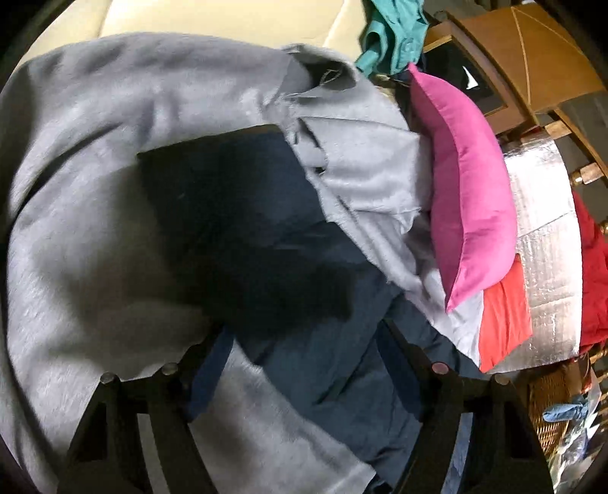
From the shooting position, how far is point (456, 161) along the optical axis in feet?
0.816

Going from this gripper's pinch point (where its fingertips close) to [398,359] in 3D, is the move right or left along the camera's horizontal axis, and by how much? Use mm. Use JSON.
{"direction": "right", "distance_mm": 40}

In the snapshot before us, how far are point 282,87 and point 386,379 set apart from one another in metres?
0.247

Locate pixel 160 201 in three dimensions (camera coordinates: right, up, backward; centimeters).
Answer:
(-7.3, 3.1, -10.1)

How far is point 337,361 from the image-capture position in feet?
0.401

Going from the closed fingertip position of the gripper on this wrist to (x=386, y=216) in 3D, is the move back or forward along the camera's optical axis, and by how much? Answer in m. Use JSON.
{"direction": "forward", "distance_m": 0.161}

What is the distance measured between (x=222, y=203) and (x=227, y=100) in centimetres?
9.3

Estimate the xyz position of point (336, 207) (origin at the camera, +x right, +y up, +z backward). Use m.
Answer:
(0.030, 0.050, -0.212)

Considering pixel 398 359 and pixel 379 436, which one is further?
pixel 379 436

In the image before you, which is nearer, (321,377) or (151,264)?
(151,264)

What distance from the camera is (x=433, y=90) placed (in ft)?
0.773

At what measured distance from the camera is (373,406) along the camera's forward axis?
4.82 inches

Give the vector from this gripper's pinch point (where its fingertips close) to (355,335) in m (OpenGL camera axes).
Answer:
(0.031, -0.009, 0.000)

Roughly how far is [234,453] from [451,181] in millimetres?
370

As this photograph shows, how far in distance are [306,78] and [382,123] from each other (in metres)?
0.126

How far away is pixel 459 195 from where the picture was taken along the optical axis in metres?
0.258

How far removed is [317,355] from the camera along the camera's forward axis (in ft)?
0.383

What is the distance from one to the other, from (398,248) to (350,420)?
0.228m

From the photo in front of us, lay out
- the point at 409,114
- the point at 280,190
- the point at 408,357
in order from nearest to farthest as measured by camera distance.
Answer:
1. the point at 408,357
2. the point at 280,190
3. the point at 409,114

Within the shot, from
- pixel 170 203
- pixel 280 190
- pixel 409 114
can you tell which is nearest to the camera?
pixel 170 203

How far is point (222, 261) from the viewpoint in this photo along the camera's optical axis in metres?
0.114

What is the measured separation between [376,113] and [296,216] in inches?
8.41

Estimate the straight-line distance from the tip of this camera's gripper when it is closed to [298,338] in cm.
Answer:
1.8

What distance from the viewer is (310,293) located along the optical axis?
12.5 centimetres

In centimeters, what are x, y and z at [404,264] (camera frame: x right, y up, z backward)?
(12.8, -0.4, -28.0)

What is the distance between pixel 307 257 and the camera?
0.444 feet

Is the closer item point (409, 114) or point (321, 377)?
point (321, 377)
